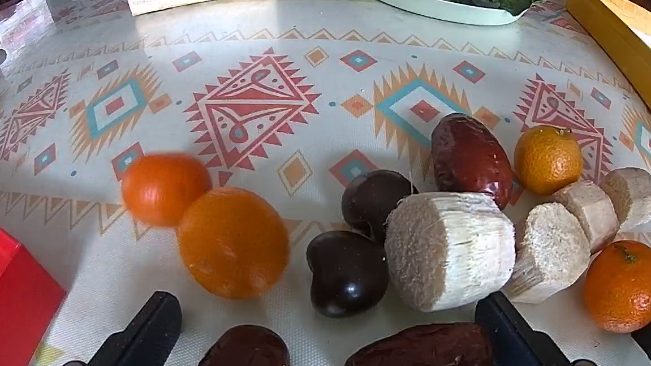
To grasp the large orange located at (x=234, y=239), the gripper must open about 3 cm.
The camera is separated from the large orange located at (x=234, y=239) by 9 cm.
